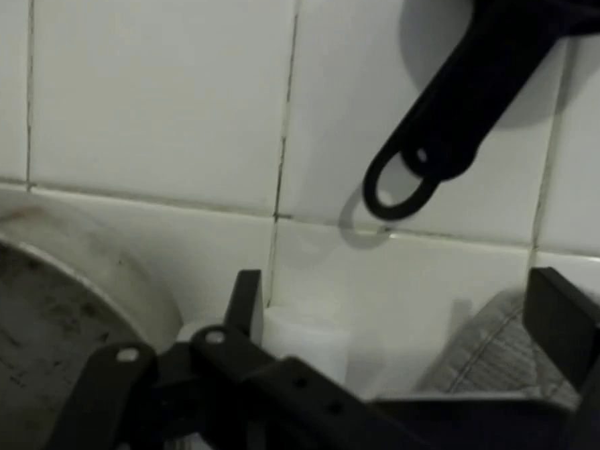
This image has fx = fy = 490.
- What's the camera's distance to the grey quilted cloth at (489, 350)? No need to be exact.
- Depth: 21 centimeters.
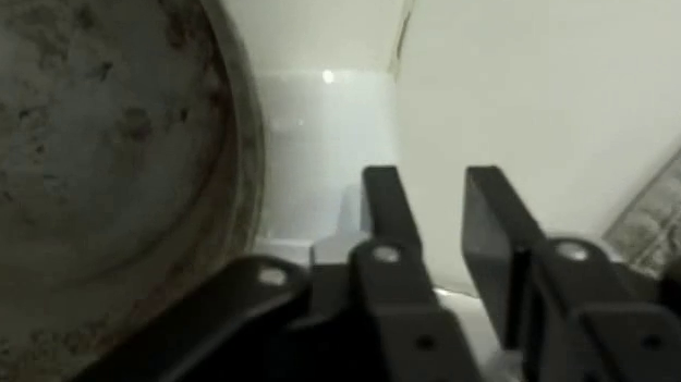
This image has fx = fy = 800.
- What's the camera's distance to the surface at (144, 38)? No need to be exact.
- Depth: 20 centimeters.
